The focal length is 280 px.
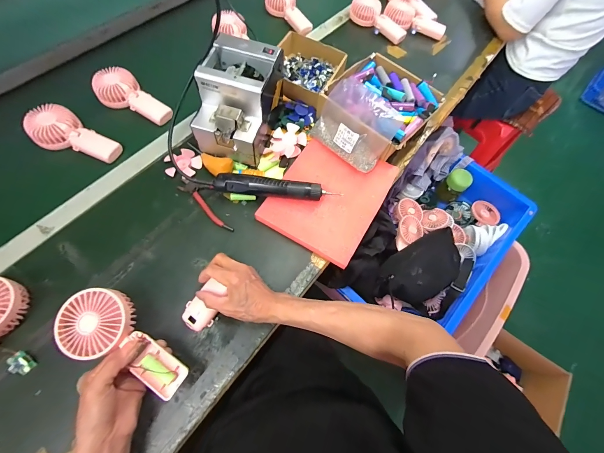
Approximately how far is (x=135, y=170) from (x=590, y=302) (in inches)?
74.08

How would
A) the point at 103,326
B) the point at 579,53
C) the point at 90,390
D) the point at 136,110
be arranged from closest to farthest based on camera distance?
1. the point at 90,390
2. the point at 103,326
3. the point at 136,110
4. the point at 579,53

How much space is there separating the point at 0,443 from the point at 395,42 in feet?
3.613

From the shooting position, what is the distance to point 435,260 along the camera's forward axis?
2.315ft

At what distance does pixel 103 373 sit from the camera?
1.094ft

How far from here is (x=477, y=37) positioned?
86.8 centimetres

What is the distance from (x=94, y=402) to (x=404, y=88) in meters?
0.750

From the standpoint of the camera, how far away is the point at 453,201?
34.76 inches

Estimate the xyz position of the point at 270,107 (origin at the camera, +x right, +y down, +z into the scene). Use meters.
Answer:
(-0.063, -0.238, 0.552)

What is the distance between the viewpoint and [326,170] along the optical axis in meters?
0.576

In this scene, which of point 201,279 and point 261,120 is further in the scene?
point 261,120

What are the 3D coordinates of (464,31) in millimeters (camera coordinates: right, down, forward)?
(542, -650, 918)

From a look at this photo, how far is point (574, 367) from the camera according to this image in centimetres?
126.9

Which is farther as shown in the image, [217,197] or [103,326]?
[217,197]

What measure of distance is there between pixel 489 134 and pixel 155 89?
3.716 feet

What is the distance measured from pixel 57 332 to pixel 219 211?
287 millimetres

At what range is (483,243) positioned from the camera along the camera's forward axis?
0.760 m

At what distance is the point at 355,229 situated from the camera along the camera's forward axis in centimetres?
51.7

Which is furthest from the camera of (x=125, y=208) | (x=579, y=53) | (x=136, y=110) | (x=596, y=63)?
(x=596, y=63)

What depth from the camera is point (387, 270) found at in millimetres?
721

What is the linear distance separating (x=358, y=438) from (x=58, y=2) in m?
1.332

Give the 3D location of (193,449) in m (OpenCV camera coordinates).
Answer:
(-0.168, 0.346, 0.428)

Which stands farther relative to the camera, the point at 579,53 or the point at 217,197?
the point at 579,53
